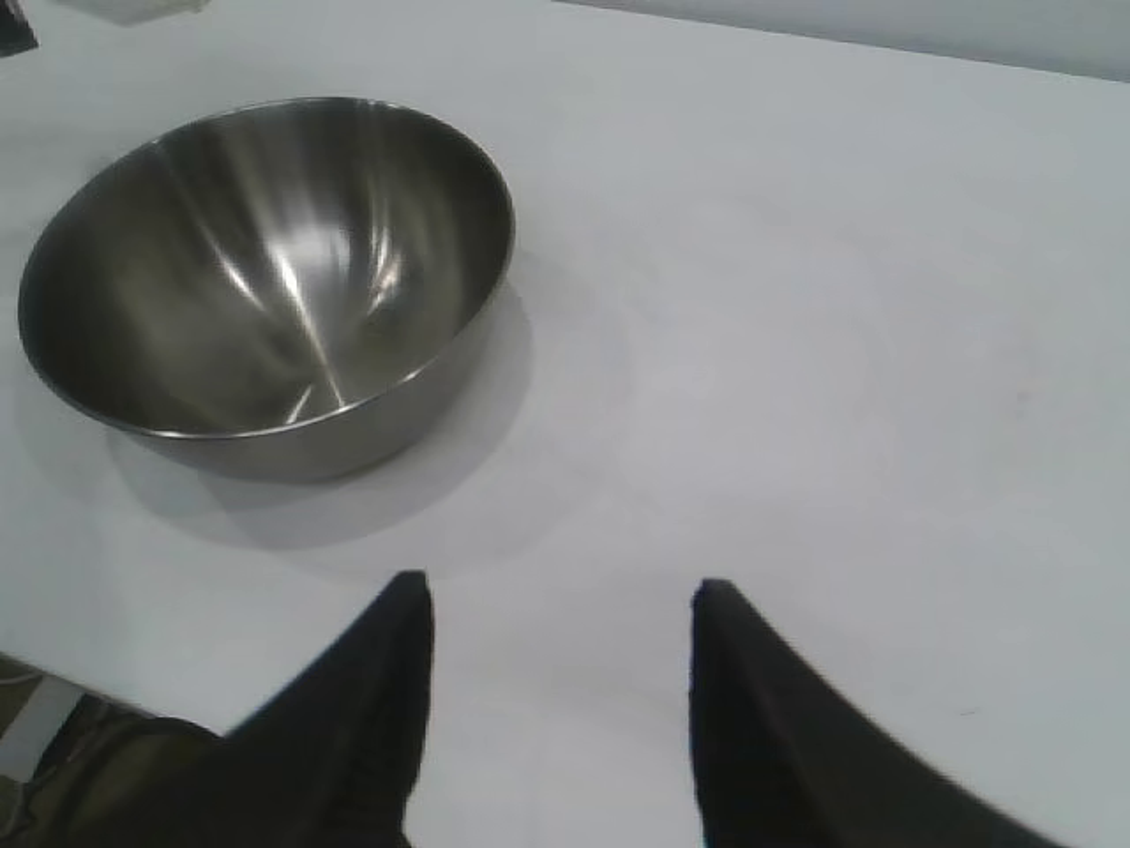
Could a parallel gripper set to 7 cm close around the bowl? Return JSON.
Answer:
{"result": false}
